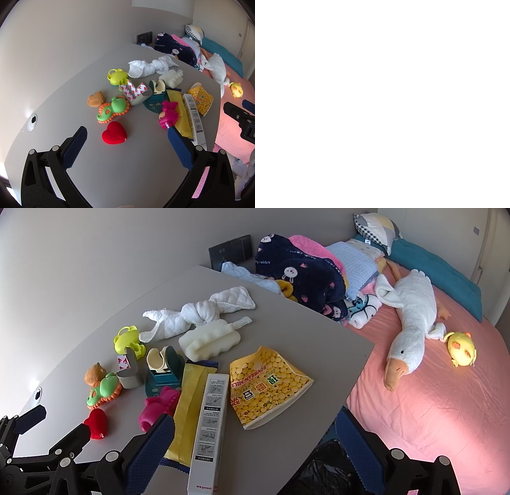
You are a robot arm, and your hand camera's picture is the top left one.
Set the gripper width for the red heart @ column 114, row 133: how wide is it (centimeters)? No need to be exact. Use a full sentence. A grasp on the red heart @ column 114, row 133 requires a jaw opening of about 4 centimeters.
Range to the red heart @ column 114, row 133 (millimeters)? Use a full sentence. From the viewpoint of this photo, the red heart @ column 114, row 133 is 180 millimeters away.
